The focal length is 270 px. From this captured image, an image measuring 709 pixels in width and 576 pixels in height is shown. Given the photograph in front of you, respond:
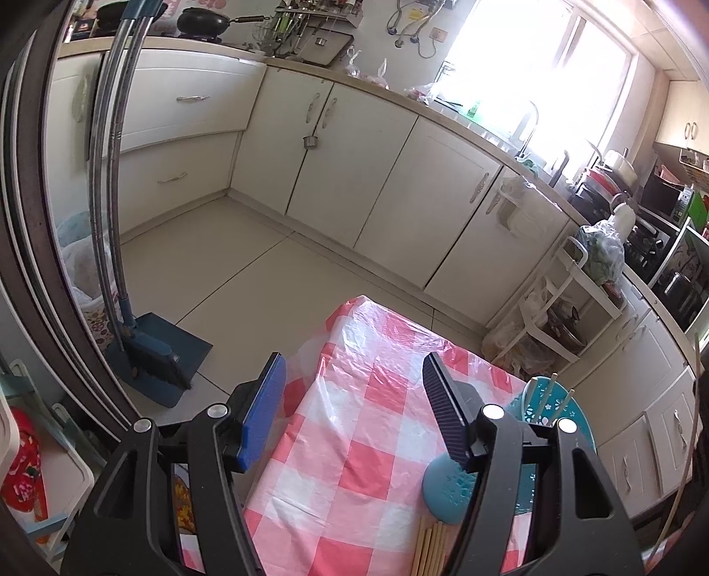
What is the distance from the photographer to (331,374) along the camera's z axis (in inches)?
12.11

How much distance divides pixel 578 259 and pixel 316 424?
99.1cm

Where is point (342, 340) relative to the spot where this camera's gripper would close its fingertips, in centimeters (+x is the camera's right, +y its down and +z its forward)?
(-1.3, 3.5, 22.2)

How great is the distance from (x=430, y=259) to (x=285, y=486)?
42.11 inches

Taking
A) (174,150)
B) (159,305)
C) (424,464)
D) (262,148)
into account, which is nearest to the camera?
(424,464)

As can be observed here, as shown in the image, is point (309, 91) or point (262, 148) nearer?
point (309, 91)

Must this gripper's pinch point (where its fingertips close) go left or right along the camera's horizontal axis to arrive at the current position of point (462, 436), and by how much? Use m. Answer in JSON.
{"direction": "right", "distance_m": 0.034}

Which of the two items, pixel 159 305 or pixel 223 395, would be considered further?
pixel 159 305

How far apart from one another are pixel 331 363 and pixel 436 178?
89.3 cm

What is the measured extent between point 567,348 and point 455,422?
1.147 m

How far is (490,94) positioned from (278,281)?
5.015 ft

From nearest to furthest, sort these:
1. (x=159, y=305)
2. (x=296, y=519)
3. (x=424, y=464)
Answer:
(x=296, y=519) < (x=424, y=464) < (x=159, y=305)

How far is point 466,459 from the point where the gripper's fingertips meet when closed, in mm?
77

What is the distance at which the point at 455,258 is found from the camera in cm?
109.6

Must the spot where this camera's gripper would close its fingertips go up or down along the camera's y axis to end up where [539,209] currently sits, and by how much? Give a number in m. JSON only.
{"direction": "up", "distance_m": 0.304}

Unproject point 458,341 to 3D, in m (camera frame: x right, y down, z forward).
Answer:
(0.488, 0.250, 1.178)

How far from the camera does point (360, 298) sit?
0.433 meters

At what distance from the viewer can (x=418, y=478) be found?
244 millimetres

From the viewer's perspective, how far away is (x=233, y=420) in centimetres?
7.3

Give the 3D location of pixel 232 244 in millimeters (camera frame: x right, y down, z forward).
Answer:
(-507, -184, 1069)

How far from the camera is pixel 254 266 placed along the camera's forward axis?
3.376ft

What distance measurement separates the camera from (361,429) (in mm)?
270

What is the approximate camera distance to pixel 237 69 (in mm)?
735

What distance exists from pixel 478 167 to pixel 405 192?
1.030 ft

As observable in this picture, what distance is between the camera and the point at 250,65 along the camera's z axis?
0.772 meters

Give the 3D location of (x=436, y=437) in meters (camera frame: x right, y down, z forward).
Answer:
(0.106, 0.189, 0.295)

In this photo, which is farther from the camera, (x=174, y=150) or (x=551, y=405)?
(x=174, y=150)
